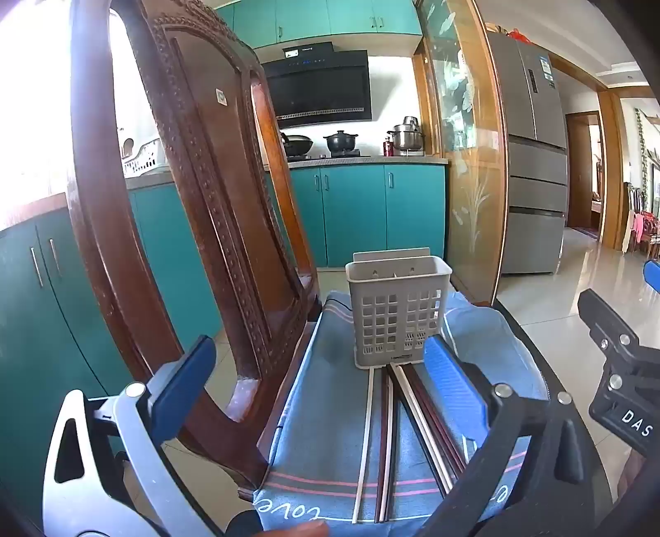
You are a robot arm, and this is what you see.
Is the blue cloth at 330,413 farther from the camera than the grey slotted utensil holder at 396,317?
A) Yes
B) No
B) No
Which is at a greater distance from the camera, the surface at 512,114 or the surface at 280,84?
A) the surface at 280,84
B) the surface at 512,114
A) the surface at 280,84
When you look at this picture and think about how far things are from the camera, which would you say is nearer, the surface at 165,413 or the surface at 269,71?
A) the surface at 165,413
B) the surface at 269,71
A) the surface at 165,413
I'm trying to tell which is farther from the camera, the surface at 462,154 or the surface at 151,412.
A) the surface at 462,154
B) the surface at 151,412
A) the surface at 462,154
